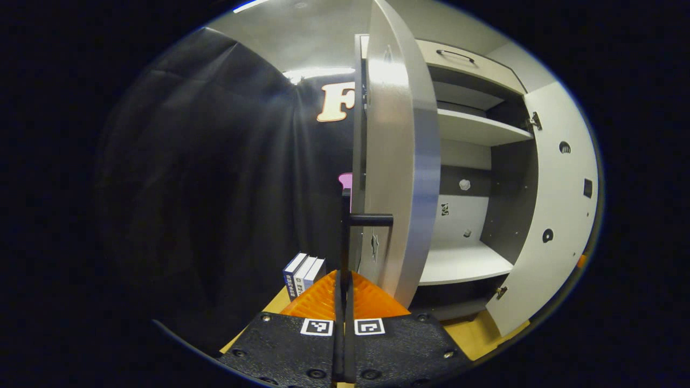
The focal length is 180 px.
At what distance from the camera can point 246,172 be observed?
64.8cm

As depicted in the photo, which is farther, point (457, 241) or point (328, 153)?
point (328, 153)

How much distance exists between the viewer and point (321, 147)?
2.499 feet

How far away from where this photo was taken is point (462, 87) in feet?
0.957

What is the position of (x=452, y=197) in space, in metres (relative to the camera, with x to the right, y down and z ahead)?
(0.371, 0.002, 0.506)

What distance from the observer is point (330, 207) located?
0.777 meters

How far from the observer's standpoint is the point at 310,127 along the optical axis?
76.4cm

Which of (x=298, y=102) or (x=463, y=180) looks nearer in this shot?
(x=463, y=180)

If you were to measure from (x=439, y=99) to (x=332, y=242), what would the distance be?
0.818m

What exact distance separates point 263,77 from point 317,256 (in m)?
1.068

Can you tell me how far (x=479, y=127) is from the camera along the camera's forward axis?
274 millimetres

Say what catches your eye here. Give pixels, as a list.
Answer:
- drawer (464, 57)

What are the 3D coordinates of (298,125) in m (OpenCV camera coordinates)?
(-0.227, -0.405, 0.776)

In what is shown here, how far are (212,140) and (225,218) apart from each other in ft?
1.159

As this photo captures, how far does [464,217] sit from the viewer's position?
503mm

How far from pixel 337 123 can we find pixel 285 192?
1.468 ft

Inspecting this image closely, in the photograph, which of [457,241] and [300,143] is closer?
[457,241]

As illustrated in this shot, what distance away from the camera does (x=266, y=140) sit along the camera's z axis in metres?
0.717
